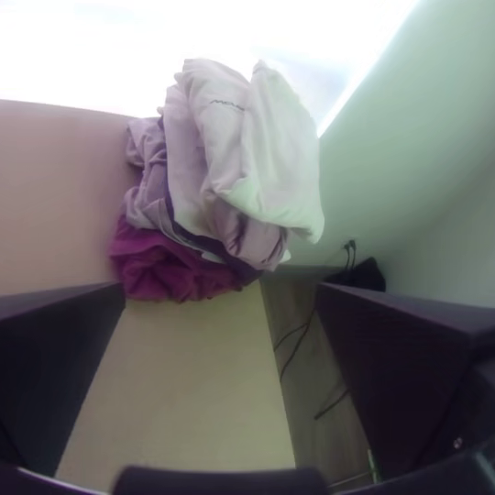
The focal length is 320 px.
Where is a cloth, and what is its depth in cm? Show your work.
Location: (165, 272)
Edges: (110, 248), (214, 296)
Apparent span = sqrt((214 - 110)^2 + (296 - 248)^2) = 115 px
Actual span: about 14.7 cm
Distance = focal length * actual span / apparent span = 320 * 14.7 / 115 = 40.9 cm
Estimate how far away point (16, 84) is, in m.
0.533
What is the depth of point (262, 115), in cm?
39.1
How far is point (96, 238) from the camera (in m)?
0.404
